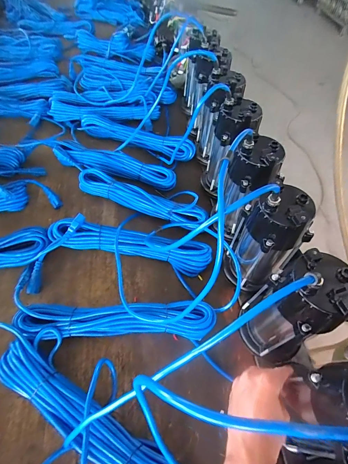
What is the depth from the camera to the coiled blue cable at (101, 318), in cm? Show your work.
Opposite edges: (13, 316), (216, 320)
Actual size across the line of sight ≈ 37.2 cm
Apparent size = √((216 - 13)² + (320 - 316)²) = 203 px
Focal length ≈ 260 px
Depth = focal length · actual size / apparent size = 260 · 37.2 / 203 = 47.6 cm
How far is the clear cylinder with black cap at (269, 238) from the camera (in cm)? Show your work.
Opposite edges: (309, 195), (227, 278)
Actual size across the line of sight ≈ 20.8 cm
Apparent size = √((309 - 227)² + (278 - 195)²) = 117 px
Depth = focal length · actual size / apparent size = 260 · 20.8 / 117 = 46.2 cm
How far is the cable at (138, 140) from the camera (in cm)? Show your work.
Opposite edges: (81, 125), (194, 154)
Actual size across the line of sight ≈ 35.1 cm
Apparent size = √((194 - 81)² + (154 - 125)²) = 117 px
Depth = focal length · actual size / apparent size = 260 · 35.1 / 117 = 78.0 cm
